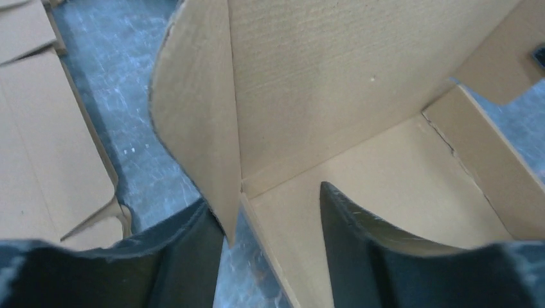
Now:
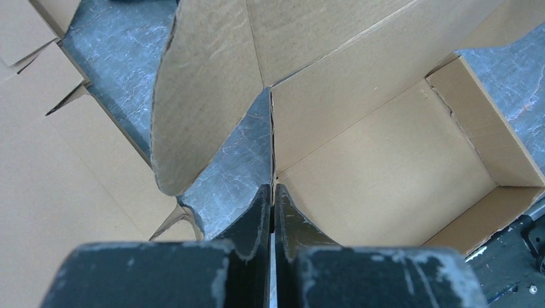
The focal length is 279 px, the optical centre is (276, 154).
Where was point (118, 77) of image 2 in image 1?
[98, 53]
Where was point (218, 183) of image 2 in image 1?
[175, 187]
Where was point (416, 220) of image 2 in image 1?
hidden
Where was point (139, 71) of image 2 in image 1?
[123, 52]
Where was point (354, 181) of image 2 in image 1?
hidden
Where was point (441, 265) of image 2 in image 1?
on the gripper
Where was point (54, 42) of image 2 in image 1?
[41, 2]
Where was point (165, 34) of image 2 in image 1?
[163, 25]
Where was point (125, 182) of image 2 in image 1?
[57, 158]
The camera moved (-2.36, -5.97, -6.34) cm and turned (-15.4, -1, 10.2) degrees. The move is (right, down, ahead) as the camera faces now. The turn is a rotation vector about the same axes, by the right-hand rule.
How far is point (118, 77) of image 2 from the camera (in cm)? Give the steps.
In image 1: (98, 53)
Lens distortion: small
Without the rotation = (98, 53) rotated by (15.4, 1, -10.2) degrees = (58, -2)
Shift in y = -2 - 77 = -79 px
Pixels from centre = -2 - 154 = -156 px
Depth = (focal length · move down - pixels from centre · move ahead) / shift = (279 · (-5.97) - (-156) · (-6.34)) / (-79) = (-1665.63 - 989.04) / (-79) = -2654.67 / (-79) = 33.6 cm
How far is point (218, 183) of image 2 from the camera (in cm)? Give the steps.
In image 1: (175, 187)
Lens distortion: small
Without the rotation = (175, 187) rotated by (15.4, 1, -10.2) degrees = (182, 129)
Shift in y = 129 - 183 = -54 px
Pixels from centre = 129 - 154 = -25 px
Depth = (focal length · move down - pixels from centre · move ahead) / shift = (279 · (-5.97) - (-25) · (-6.34)) / (-54) = (-1665.63 - 158.5) / (-54) = -1824.13 / (-54) = 33.8 cm
